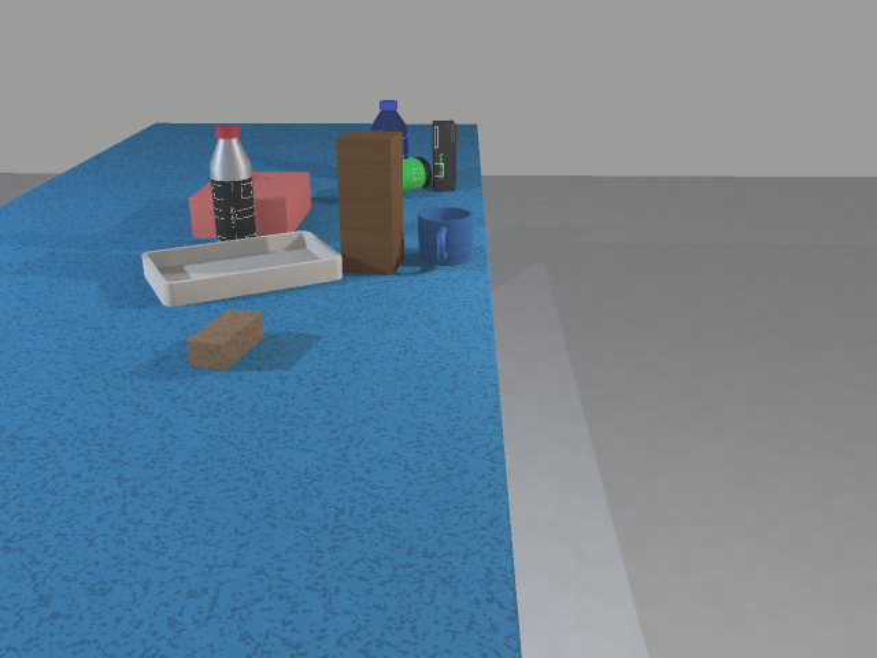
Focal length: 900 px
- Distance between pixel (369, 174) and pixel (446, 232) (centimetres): 12
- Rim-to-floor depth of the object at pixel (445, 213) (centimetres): 5
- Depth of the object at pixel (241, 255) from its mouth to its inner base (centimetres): 2
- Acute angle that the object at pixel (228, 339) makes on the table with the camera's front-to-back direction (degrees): 16
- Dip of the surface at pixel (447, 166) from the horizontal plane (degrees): 90
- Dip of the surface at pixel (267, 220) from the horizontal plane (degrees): 90
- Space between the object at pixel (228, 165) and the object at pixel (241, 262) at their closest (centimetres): 3
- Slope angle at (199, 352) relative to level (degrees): 90
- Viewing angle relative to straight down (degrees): 68
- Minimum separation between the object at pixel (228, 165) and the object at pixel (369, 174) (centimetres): 14
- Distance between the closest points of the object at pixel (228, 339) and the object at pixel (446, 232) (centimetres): 27
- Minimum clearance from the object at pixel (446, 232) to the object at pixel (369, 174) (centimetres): 2
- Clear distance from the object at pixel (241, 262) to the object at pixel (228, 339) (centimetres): 11
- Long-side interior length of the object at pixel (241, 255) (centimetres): 20
